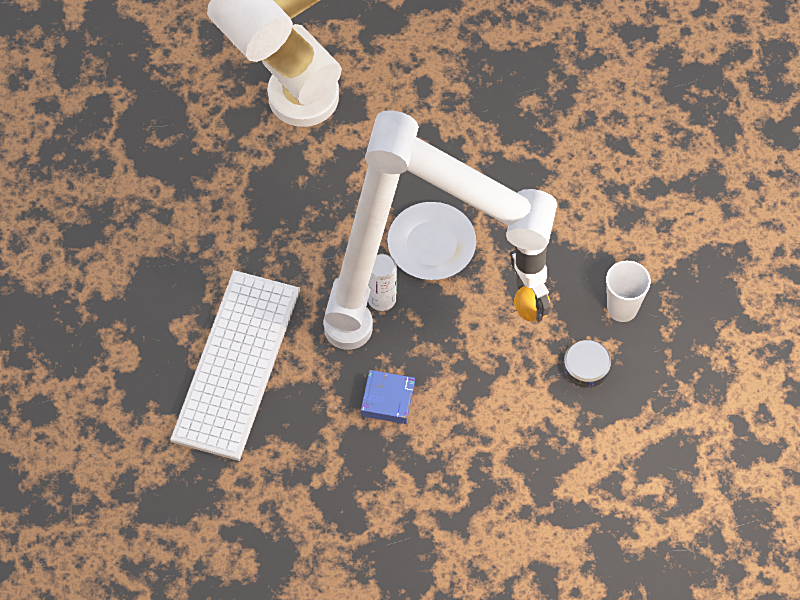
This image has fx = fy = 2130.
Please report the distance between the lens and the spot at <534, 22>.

Approx. 4.24 metres.

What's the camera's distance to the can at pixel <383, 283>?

Approx. 3.85 metres.

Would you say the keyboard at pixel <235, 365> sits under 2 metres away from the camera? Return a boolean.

False

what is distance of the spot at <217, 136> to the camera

Approx. 4.12 metres.

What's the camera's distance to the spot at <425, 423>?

Approx. 3.85 metres.

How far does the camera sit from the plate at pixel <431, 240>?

Approx. 4.01 metres.

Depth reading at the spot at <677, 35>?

Approx. 4.23 metres.

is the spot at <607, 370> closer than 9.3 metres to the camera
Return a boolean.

True

